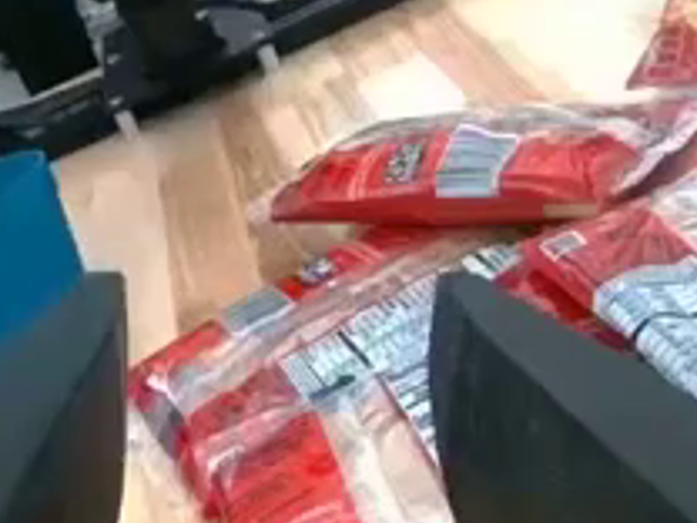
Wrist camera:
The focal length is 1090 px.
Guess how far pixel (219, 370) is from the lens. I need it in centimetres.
Close to 42.2 centimetres.
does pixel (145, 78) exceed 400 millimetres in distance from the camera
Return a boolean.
true
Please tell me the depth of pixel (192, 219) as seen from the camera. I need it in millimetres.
Close to 630 millimetres.
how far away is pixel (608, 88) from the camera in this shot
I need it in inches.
Roughly 22.9 inches.
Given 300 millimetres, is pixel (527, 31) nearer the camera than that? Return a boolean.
false
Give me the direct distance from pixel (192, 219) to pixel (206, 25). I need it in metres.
Just about 0.217 metres.
